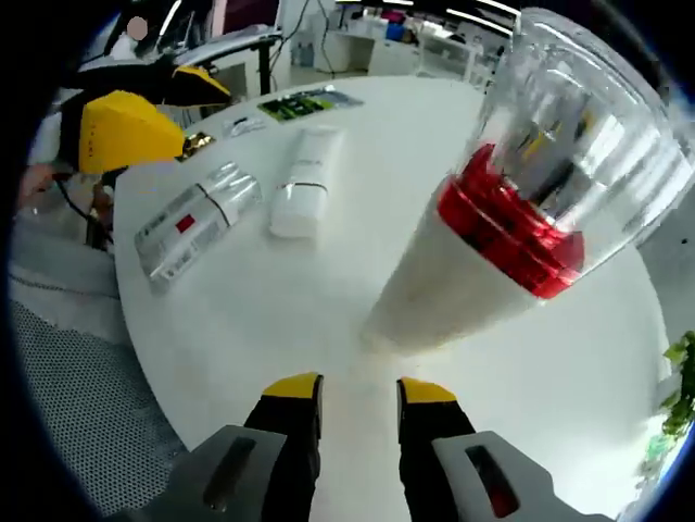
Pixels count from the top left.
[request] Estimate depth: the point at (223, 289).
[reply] 14.8 centimetres
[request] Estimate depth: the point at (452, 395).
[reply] 7.9 centimetres
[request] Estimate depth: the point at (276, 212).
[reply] 15.7 centimetres
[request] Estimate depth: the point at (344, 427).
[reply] 12.0 centimetres
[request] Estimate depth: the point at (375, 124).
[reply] 28.9 centimetres
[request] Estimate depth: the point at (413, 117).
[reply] 32.6 centimetres
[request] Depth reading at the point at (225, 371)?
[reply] 12.3 centimetres
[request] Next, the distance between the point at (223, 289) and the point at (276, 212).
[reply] 7.0 centimetres
